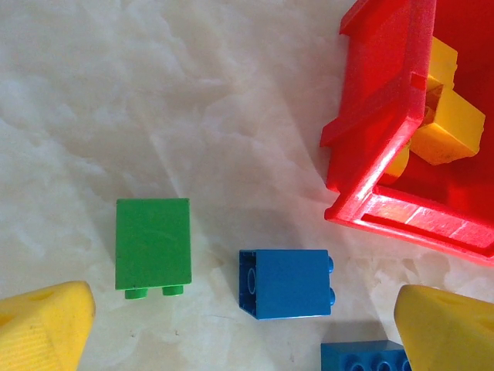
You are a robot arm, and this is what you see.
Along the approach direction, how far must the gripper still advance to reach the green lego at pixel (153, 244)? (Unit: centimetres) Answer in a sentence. Ignoring sideways offset, the green lego at pixel (153, 244) is ahead of the fingertips along the gripper's pointing direction by 3.8 cm.
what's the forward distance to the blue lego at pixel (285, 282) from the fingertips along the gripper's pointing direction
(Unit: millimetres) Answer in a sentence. Projected onto the approach axis, the distance from the fingertips to the blue lego at pixel (285, 282) comes to 41 mm.
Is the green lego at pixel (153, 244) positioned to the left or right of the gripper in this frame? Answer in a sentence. Compared with the jaws, the green lego at pixel (153, 244) is off to the left.
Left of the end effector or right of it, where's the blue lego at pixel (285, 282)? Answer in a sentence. With respect to the fingers, the blue lego at pixel (285, 282) is located on the right.
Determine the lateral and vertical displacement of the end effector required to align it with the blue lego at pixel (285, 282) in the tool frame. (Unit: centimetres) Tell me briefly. The gripper should go 1.9 cm right and 3.1 cm down.
